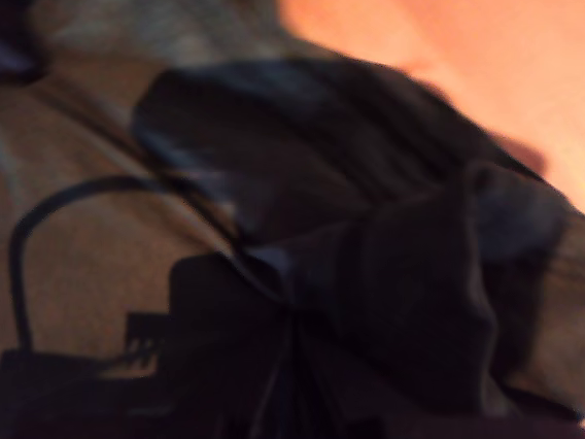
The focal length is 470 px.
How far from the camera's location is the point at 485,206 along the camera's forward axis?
5.28 inches

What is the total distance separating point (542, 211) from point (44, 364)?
0.529ft

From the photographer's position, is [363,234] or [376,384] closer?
[376,384]

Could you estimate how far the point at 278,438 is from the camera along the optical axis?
0.340 ft

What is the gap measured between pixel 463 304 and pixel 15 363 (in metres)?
0.142

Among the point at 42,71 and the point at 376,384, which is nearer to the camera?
the point at 376,384

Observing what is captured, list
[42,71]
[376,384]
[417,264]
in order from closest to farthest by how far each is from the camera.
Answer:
1. [376,384]
2. [417,264]
3. [42,71]

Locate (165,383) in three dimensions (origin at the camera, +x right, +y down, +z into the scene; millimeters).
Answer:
(-40, 52, 149)

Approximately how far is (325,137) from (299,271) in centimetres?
4.4

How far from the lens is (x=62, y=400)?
0.151 m

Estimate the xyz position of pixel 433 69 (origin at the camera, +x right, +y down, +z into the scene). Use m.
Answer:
(0.042, -0.045, 0.141)

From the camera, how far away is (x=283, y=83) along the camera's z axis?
0.496 ft

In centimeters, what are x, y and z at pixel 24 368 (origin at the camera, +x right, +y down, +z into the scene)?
(-8.8, 4.9, 15.4)

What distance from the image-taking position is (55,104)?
6.12 inches

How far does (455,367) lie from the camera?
4.87 inches

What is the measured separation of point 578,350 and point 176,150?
132 millimetres

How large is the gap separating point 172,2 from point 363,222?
0.307 feet

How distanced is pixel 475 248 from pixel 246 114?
3.21 inches

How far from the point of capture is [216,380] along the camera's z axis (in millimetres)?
89

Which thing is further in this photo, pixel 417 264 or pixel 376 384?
pixel 417 264

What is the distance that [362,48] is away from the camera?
0.480 feet

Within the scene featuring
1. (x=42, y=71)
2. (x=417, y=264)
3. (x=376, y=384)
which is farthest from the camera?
(x=42, y=71)

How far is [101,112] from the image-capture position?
0.155m
